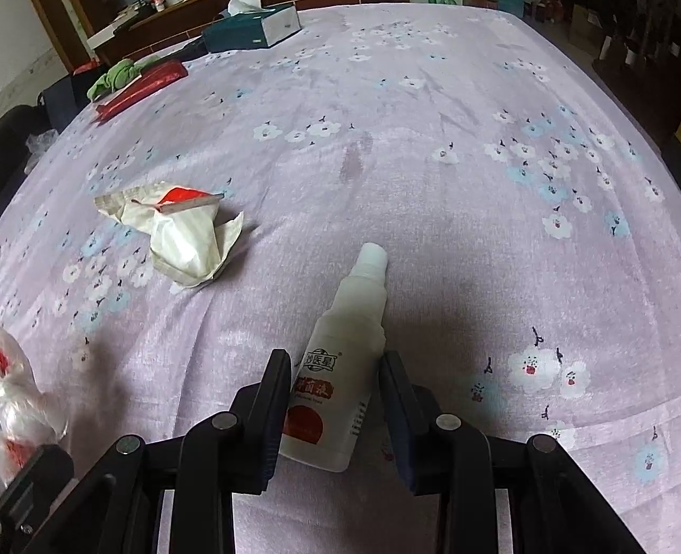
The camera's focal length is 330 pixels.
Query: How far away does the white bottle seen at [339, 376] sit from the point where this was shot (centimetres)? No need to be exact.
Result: 11 cm
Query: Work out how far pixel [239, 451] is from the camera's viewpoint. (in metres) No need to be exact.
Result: 0.07 m
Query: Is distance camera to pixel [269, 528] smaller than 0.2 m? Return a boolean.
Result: true
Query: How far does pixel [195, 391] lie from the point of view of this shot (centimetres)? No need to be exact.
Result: 14 cm
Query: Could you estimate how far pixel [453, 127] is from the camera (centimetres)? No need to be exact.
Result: 22 cm
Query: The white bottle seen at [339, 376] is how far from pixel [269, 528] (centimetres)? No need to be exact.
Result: 8 cm
